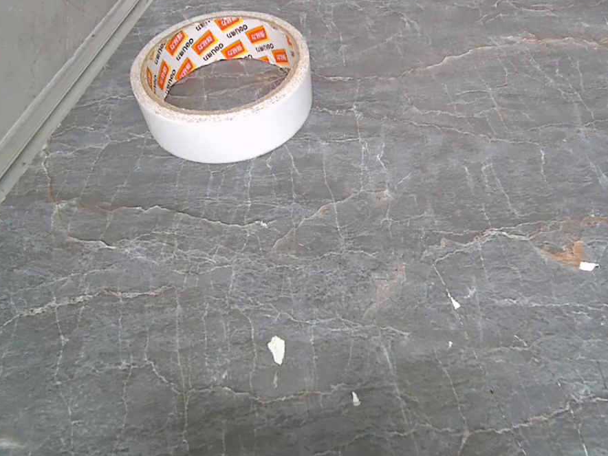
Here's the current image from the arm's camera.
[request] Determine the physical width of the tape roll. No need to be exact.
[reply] I'd estimate 9 cm.
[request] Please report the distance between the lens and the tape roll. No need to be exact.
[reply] Maybe 23 cm.
